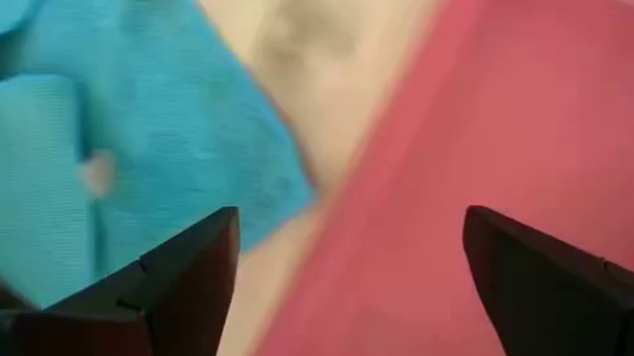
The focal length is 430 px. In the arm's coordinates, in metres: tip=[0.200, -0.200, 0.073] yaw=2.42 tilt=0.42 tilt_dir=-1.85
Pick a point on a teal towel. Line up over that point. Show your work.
Teal towel: pixel (70, 63)
Spot straight below the gripper: (365, 202)
Gap right in the picture ≈ -0.154 m
Gap up in the picture ≈ 0.071 m
Picture right, in the arm's axes = (cos(yaw), sin(yaw)) = (cos(2.42), sin(2.42)) = (-0.751, 0.661)
Picture up, in the arm's axes = (-sin(yaw), cos(yaw)) = (-0.661, -0.751)
Move = gap right × picture right + gap up × picture up = -0.154 × (-0.751, 0.661) + 0.071 × (-0.661, -0.751) = (0.069, -0.155) m
New position = tip + move = (0.200, -0.200) + (0.069, -0.155) = (0.269, -0.355) m
Length of the move = √(0.069² + (-0.155)²) = 0.170 m
Lined up to begin with (within 0.02 m)? 0.170 ≥ 0.02, so no
